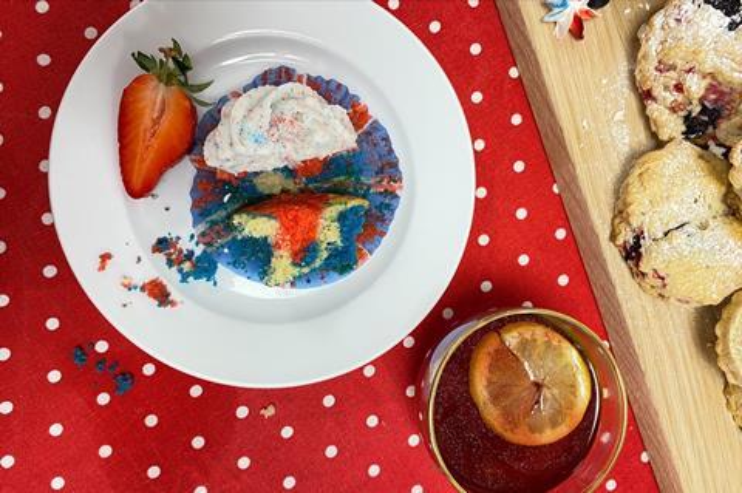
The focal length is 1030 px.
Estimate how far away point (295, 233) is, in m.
0.460
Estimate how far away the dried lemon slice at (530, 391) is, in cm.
44.3
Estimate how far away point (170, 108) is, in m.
0.437
